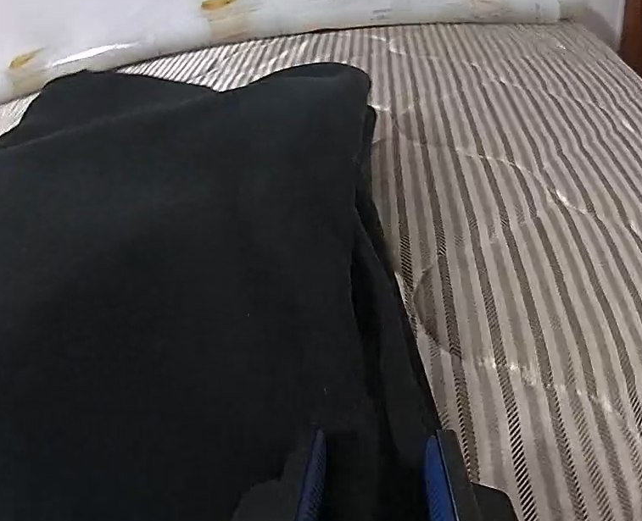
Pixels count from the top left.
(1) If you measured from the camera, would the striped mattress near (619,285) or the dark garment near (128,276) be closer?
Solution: dark garment
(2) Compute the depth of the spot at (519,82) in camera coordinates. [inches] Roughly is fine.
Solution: 14
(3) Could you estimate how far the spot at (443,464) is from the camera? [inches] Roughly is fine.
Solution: 4
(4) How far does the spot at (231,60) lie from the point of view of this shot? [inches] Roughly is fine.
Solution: 18
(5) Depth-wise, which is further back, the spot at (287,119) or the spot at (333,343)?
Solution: spot at (287,119)
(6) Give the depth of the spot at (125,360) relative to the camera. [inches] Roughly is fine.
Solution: 6
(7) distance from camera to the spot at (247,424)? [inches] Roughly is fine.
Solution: 5
